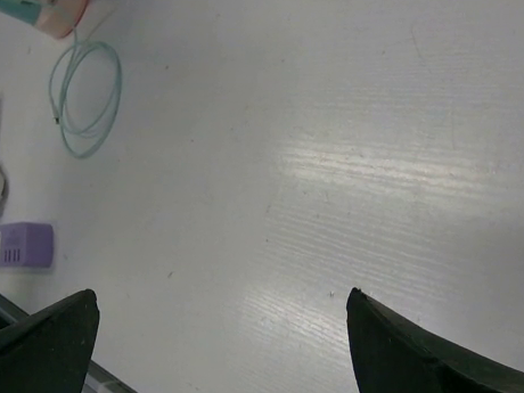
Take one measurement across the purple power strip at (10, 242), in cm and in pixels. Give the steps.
Real size ≈ 4.7 cm
Opposite edges: (10, 224), (10, 267)
Size in pixels = 267 - 224 = 43 px
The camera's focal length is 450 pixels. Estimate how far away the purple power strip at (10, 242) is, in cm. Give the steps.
Distance from the camera = focal length * real size / size in pixels = 450 * 4.7 / 43 = 49.2 cm
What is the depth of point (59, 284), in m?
0.480
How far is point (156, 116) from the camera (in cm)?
39.3
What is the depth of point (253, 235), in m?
0.317
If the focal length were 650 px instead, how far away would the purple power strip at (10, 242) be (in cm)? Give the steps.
Distance from the camera = focal length * real size / size in pixels = 650 * 4.7 / 43 = 71.0 cm
